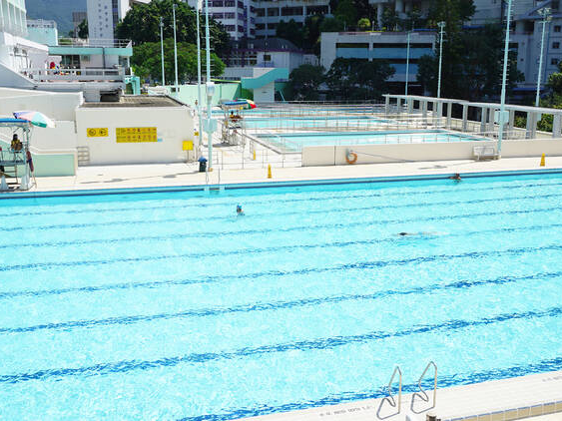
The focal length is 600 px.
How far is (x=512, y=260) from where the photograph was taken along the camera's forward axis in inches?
453

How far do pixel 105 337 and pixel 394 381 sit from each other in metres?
4.00

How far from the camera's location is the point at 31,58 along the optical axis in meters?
38.6

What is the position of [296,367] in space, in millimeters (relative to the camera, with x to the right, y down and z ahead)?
(201, 1974, 7498)

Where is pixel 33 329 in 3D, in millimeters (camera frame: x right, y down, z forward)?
(-3538, 1705, 8609)

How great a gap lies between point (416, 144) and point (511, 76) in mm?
37198

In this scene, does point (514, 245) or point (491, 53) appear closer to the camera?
point (514, 245)

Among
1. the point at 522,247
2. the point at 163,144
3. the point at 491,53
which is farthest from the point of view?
the point at 491,53

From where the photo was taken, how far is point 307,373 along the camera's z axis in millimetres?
7335

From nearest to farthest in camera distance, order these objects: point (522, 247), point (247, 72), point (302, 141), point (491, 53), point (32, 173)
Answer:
point (522, 247) < point (32, 173) < point (302, 141) < point (491, 53) < point (247, 72)

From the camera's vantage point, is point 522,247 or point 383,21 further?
point 383,21

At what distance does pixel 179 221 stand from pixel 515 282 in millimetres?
7765

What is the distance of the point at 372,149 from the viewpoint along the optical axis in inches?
854

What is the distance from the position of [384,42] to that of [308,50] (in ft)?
54.0

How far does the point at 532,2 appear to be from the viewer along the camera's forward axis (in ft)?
204

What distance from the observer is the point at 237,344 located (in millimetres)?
8115

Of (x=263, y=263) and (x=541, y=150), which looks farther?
(x=541, y=150)

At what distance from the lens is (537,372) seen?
7238mm

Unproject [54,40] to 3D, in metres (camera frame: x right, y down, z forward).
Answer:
(-18.77, -14.11, 49.87)

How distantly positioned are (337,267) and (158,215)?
5.62 meters

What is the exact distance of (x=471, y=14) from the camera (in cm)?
5995

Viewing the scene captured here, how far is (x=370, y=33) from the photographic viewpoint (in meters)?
63.2

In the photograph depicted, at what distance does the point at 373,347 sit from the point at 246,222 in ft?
22.3
